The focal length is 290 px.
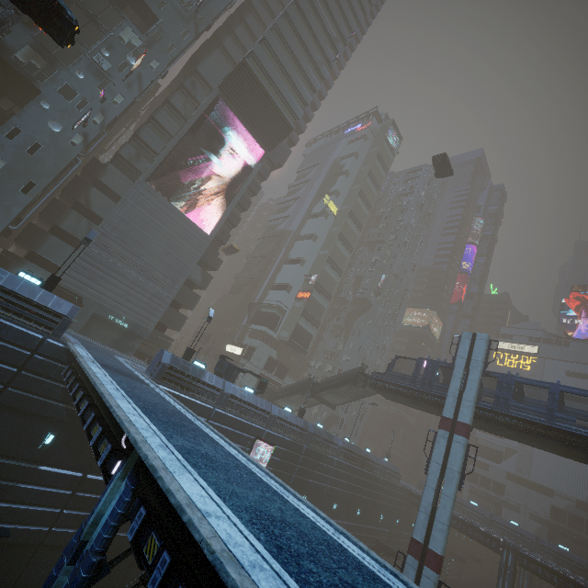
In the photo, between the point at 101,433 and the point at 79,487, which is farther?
the point at 79,487

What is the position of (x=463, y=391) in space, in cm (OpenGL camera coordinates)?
(1482, -855, -2570)

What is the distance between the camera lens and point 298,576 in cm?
421

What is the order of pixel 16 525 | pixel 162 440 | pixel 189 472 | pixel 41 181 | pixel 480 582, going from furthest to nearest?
pixel 480 582 > pixel 41 181 > pixel 16 525 > pixel 162 440 > pixel 189 472

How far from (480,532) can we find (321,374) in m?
34.3

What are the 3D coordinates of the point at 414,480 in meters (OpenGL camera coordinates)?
(30.46, -46.91, -74.12)

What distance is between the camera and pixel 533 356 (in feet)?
260

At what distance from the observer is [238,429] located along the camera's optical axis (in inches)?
963

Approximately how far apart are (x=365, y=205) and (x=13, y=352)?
62147mm

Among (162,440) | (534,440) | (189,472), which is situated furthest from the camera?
(534,440)

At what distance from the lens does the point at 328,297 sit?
2245 inches

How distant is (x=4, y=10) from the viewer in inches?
859

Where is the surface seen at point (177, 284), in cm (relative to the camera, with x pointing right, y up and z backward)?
(-1254, 104, -3173)

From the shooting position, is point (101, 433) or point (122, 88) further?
point (122, 88)

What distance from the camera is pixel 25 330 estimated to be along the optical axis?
50.6 feet

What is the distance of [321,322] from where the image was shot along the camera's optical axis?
55844 mm

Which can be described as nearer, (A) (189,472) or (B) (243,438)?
(A) (189,472)

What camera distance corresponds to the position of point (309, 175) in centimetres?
7512

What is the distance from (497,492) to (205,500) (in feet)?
300

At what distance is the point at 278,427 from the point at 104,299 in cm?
2034

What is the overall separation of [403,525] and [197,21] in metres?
73.7

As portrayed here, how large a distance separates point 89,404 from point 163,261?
21.8 m

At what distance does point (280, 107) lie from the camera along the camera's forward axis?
36656 millimetres
